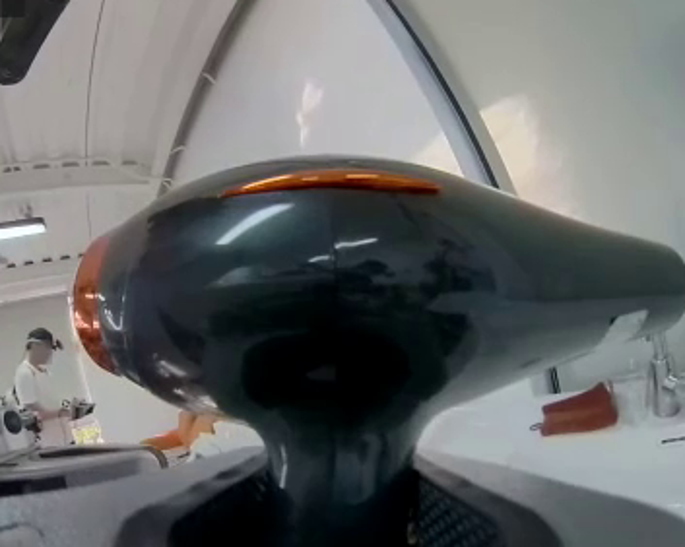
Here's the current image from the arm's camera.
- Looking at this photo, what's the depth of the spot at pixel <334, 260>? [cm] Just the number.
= 6.3
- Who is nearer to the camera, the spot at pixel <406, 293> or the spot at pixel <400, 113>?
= spot at pixel <406, 293>
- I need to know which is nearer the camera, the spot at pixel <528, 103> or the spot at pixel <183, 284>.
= spot at pixel <183, 284>
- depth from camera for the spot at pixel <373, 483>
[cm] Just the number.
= 7.1
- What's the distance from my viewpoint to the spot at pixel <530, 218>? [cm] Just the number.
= 7.7
